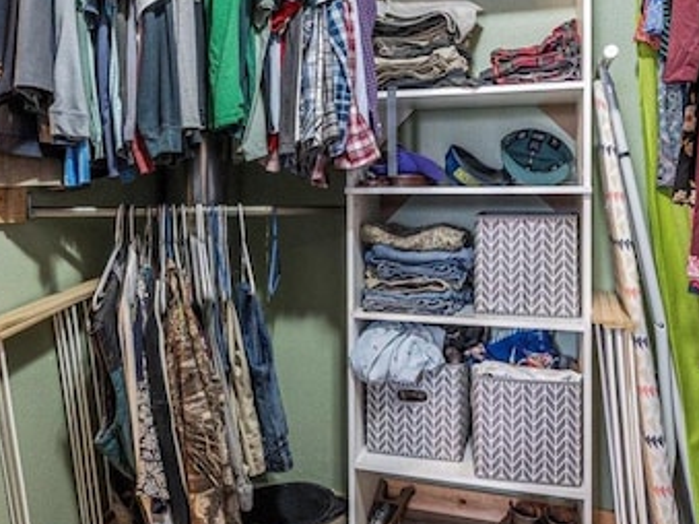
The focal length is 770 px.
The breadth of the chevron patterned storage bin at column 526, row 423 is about 0.32 m.
